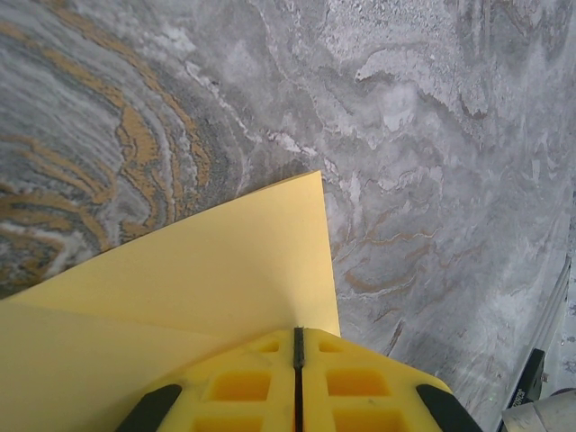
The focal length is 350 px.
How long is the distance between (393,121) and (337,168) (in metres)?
0.035

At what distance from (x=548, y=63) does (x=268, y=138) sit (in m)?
0.298

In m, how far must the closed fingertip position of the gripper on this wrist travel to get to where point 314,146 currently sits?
0.054

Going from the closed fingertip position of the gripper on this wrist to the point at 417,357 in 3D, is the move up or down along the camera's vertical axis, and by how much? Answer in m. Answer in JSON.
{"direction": "down", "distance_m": 0.031}

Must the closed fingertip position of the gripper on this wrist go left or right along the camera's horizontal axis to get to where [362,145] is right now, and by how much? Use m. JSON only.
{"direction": "right", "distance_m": 0.020}

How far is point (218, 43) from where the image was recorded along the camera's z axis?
2.77 inches

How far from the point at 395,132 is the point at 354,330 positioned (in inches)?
2.76

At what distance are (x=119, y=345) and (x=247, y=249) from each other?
0.101 ft

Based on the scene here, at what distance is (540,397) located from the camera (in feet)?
1.410

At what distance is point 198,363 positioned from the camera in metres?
0.074

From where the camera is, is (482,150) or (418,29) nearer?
(418,29)

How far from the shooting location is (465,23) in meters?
0.154

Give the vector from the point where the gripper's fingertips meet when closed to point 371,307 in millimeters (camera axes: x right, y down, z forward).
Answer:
(27, -2, 34)

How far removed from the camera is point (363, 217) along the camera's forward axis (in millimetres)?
116

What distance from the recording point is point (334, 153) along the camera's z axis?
0.101 meters

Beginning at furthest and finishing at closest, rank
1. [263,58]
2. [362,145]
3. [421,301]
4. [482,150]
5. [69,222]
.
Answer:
[482,150]
[421,301]
[362,145]
[263,58]
[69,222]

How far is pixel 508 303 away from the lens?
0.286 metres

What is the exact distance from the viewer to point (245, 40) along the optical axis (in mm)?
75

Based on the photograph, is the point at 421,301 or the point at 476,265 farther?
the point at 476,265

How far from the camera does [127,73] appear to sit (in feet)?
0.194

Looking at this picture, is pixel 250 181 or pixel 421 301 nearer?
pixel 250 181

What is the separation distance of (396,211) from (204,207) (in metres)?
0.081

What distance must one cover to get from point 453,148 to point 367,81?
75mm

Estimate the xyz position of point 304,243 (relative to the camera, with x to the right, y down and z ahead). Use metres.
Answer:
(0.003, 0.007, 0.092)

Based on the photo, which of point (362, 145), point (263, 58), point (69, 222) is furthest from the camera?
point (362, 145)

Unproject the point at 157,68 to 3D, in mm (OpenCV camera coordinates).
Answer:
(-24, -26, 63)

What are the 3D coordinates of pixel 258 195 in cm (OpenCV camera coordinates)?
(-0.8, -0.5, 8.0)
